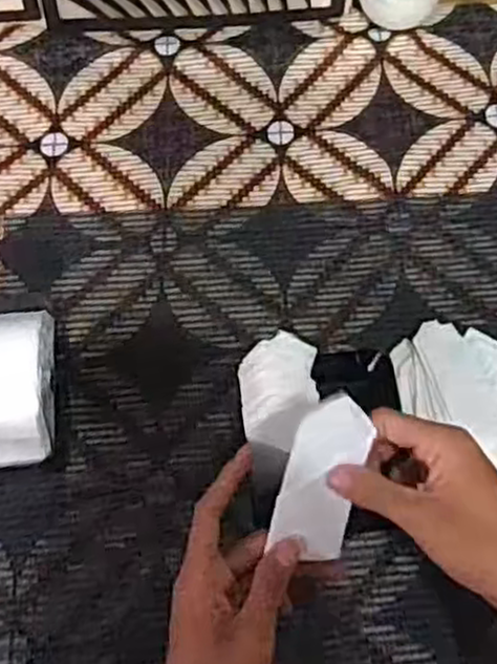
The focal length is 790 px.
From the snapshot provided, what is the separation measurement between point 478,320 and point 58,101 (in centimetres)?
43.9

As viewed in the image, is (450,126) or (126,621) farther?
(450,126)

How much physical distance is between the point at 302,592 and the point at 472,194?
375 millimetres

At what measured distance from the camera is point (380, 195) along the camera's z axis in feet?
2.343

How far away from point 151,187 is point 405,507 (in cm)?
39.2

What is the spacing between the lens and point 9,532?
621mm

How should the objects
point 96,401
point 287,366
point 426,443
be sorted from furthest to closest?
point 96,401, point 287,366, point 426,443

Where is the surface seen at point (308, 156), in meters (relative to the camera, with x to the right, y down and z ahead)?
(0.057, -0.165, 0.726)

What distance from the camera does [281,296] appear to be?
68.3 centimetres

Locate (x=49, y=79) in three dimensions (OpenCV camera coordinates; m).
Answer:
(-0.194, -0.245, 0.742)

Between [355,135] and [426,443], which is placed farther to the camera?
[355,135]

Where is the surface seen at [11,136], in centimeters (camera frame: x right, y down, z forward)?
(-22.3, -18.3, 72.3)

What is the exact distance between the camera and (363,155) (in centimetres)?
72.6

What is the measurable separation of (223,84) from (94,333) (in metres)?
0.273

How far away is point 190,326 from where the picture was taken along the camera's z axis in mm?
674

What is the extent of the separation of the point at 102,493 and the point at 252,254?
0.233 meters

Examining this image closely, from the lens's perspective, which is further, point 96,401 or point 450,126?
point 450,126

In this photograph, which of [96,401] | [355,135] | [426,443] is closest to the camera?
[426,443]

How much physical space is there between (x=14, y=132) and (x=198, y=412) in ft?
1.039

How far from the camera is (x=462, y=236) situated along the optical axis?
703 mm

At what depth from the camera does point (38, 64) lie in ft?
2.443

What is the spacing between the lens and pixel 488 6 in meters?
0.772

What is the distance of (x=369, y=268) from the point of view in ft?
2.278
